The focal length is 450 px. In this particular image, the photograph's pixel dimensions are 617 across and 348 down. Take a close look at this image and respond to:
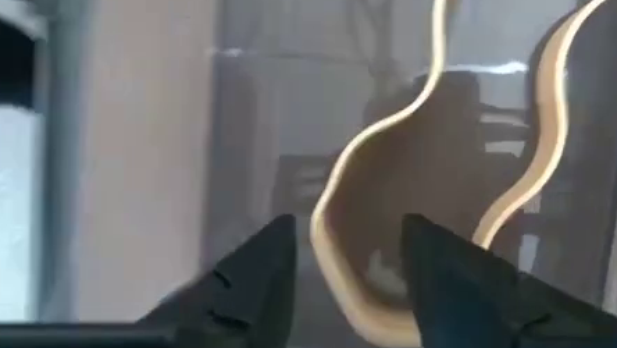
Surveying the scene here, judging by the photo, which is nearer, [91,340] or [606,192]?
[91,340]

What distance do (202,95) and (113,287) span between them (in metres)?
0.08

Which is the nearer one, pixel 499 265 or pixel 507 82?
pixel 499 265

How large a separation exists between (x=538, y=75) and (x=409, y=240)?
6.2 centimetres

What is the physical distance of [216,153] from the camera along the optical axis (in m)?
0.15

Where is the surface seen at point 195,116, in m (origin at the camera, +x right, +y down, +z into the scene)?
(-0.038, -0.019, 0.150)

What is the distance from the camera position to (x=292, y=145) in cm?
14.2

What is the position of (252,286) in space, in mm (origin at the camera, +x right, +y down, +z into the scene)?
(-9, 17, 69)

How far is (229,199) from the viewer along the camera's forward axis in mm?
150

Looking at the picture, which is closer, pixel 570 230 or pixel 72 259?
pixel 570 230

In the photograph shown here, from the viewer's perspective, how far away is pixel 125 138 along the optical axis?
15.7 centimetres

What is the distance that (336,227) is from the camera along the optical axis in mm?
140

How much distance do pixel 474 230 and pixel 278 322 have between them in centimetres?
7.3

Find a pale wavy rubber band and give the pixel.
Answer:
[441, 137]

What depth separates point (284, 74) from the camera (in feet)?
0.46

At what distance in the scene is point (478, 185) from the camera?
129 mm

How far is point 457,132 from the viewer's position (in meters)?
0.13

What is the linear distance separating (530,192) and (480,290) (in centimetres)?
5.9
